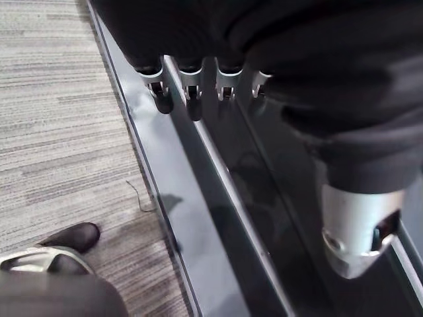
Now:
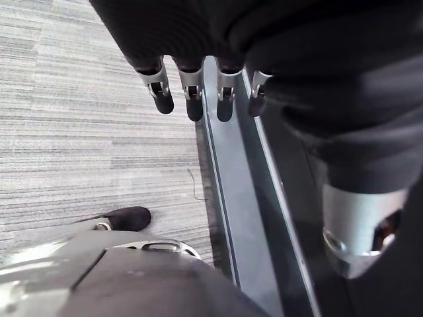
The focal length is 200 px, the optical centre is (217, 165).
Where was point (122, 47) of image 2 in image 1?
on the gripper
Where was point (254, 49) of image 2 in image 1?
on the gripper
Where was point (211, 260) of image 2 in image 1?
[172, 273]
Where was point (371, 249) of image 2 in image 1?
on the gripper
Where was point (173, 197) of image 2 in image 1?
[115, 217]
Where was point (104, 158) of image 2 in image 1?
[16, 194]
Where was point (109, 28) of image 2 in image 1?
on the gripper
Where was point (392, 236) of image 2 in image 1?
on the gripper
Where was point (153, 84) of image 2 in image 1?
on the gripper
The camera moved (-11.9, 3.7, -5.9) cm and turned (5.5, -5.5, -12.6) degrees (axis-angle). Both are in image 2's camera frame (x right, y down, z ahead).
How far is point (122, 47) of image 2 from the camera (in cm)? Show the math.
Same point in image 1: it moves with the camera, so can't triangulate
Estimated depth ≈ 8.2 cm
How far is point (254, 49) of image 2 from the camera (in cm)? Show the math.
Same point in image 1: it moves with the camera, so can't triangulate
Estimated depth ≈ 6.3 cm
